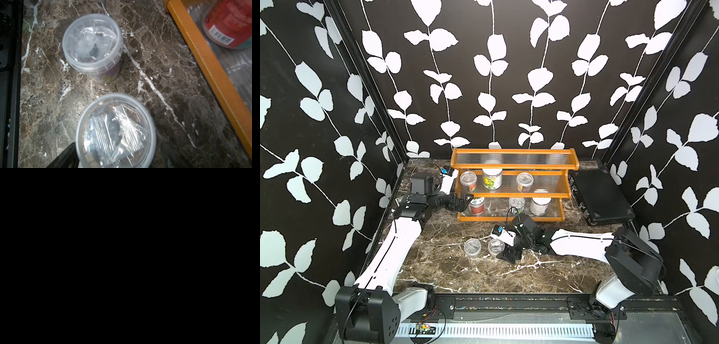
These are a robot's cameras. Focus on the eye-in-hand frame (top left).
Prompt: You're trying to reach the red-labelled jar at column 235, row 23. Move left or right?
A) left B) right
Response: B

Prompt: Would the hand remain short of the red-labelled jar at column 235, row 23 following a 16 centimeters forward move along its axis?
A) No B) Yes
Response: A

